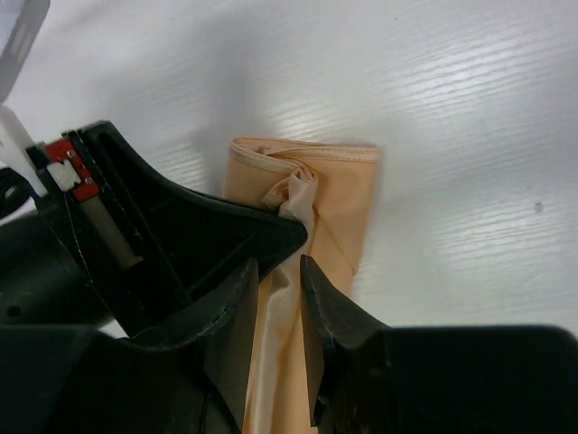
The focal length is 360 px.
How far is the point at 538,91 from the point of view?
0.565 ft

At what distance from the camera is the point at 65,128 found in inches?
9.85

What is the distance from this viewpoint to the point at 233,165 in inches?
8.01

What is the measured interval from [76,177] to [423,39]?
0.17 metres

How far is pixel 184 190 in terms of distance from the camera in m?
0.15

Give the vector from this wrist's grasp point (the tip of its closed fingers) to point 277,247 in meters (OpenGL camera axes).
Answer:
(-0.002, 0.005, -0.040)

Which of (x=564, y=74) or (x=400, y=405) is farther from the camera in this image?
(x=564, y=74)

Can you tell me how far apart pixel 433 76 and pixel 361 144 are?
4.9 centimetres

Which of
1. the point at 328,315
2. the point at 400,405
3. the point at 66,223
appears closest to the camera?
the point at 400,405

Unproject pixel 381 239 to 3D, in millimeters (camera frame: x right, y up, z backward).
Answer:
(53, -11, -211)

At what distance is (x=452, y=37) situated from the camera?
6.93 inches

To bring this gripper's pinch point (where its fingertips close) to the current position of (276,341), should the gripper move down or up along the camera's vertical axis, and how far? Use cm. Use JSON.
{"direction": "down", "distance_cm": 5.4}

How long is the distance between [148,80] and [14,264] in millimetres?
146

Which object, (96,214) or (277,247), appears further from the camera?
(277,247)

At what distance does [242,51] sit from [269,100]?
3.2 cm

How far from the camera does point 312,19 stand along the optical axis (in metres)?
0.19

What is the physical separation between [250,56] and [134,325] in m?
0.16

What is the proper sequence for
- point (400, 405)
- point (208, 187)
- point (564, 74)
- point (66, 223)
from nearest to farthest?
point (400, 405)
point (66, 223)
point (564, 74)
point (208, 187)

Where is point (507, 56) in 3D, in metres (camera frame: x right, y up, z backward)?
(0.106, 0.080, -0.172)

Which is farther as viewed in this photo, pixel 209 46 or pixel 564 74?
pixel 209 46

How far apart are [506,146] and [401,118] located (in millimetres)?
55

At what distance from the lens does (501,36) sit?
0.17m

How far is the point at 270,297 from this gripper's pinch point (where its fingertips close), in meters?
0.06

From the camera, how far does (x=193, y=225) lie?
155 millimetres

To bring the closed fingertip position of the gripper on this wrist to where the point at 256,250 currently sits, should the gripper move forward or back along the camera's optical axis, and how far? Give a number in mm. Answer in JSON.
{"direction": "forward", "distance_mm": 32}

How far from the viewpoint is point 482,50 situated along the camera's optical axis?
174 mm

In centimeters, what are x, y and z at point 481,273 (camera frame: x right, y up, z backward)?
(10.8, -3.0, -20.0)
